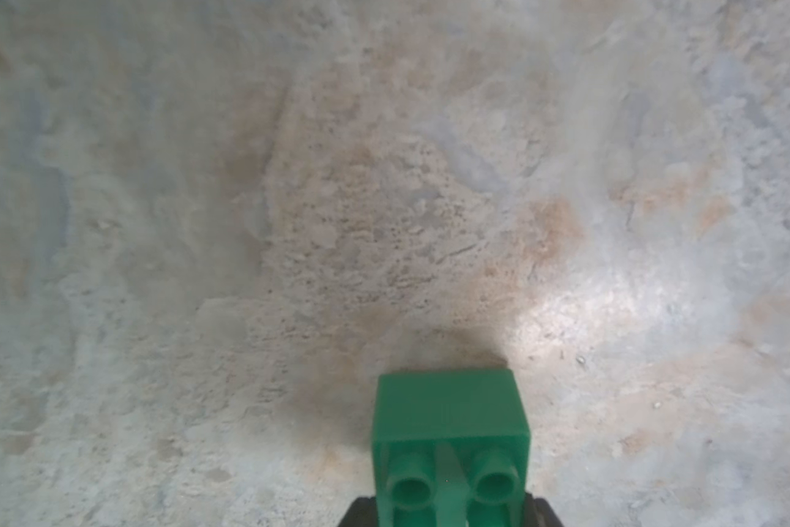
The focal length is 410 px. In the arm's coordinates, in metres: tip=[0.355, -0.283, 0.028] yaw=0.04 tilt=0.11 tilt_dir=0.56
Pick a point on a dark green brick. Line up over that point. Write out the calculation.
Dark green brick: pixel (453, 441)
Spot straight below the gripper: (455, 513)
Error right in the picture: about -0.001 m
Error up in the picture: about 0.027 m
Picture right, in the arm's axes = (cos(yaw), sin(yaw)) = (cos(0.04), sin(0.04)) = (0.999, 0.040)
Picture up, in the arm's axes = (-sin(yaw), cos(yaw)) = (-0.040, 0.999)
Move = error right * picture right + error up * picture up = -0.001 * (0.999, 0.040) + 0.027 * (-0.040, 0.999) = (-0.002, 0.027) m
Goal = tip + move = (0.355, -0.283) + (-0.002, 0.027) = (0.353, -0.256) m
Distance to move = sqrt((-0.002)^2 + 0.027^2) = 0.027 m
Already lined up (within 0.02 m)? 0.027 >= 0.02, so no
